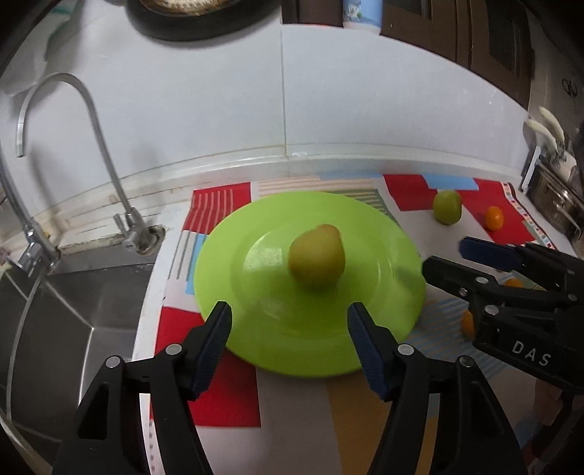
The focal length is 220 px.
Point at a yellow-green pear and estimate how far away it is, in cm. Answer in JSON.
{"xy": [317, 253], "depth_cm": 16.9}
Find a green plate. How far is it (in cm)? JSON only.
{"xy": [288, 329], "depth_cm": 17.0}
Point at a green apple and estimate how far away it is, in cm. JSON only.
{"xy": [447, 205], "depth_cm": 24.6}
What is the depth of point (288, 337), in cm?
16.2
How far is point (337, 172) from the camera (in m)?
0.328
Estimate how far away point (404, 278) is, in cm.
19.1
